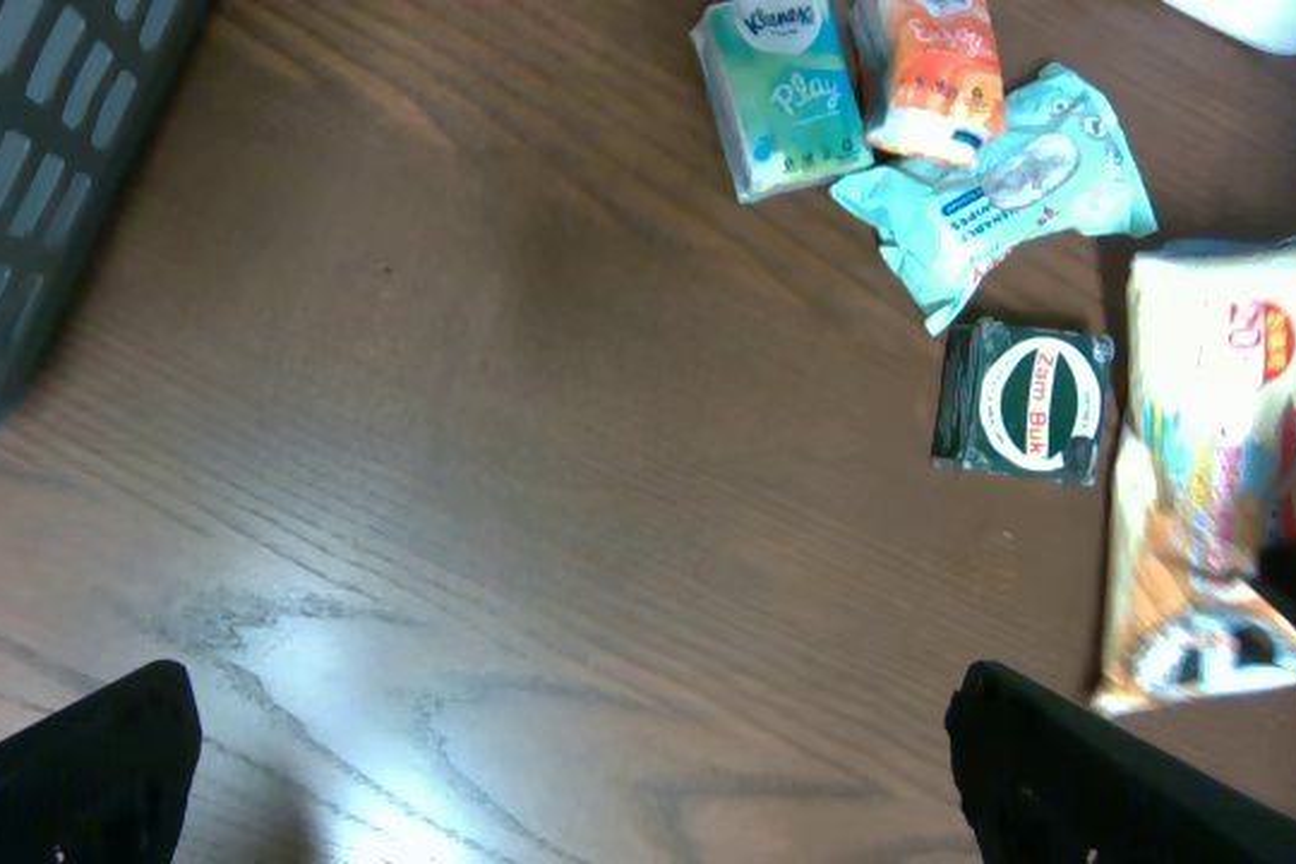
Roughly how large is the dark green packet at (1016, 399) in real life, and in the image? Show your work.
Actual size: about 6.5 cm
Endpoints: (942, 390), (1101, 410)
Size in the image = sqrt((1101 - 942)^2 + (410 - 390)^2) = 160 px
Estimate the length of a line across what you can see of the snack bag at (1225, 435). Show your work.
Actual size: about 20.0 cm
Endpoints: (1204, 695), (1241, 248)
Size in the image = sqrt((1241 - 1204)^2 + (695 - 248)^2) = 449 px
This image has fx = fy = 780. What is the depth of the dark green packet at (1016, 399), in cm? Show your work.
Depth = focal length * actual size / size in the image = 780 * 6.5 / 160 = 31.7 cm
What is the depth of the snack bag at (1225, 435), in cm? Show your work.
Depth = focal length * actual size / size in the image = 780 * 20.0 / 449 = 34.7 cm
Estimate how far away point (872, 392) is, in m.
0.338
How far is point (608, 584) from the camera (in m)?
0.327
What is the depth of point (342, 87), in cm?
30.7
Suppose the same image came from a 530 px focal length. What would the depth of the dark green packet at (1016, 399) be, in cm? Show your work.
Depth = focal length * actual size / size in the image = 530 * 6.5 / 160 = 21.5 cm
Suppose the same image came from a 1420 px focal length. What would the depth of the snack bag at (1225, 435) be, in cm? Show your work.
Depth = focal length * actual size / size in the image = 1420 * 20.0 / 449 = 63.3 cm
